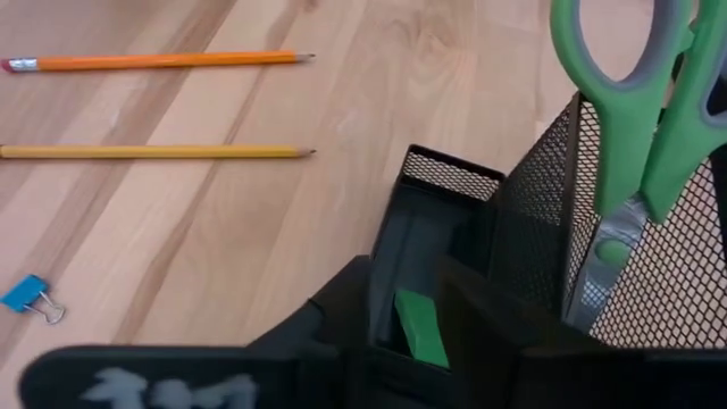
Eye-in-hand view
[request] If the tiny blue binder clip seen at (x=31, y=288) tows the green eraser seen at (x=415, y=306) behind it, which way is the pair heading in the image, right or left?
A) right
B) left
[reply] B
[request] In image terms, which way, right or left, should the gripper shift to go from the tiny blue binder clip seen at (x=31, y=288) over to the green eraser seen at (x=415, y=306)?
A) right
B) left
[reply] A
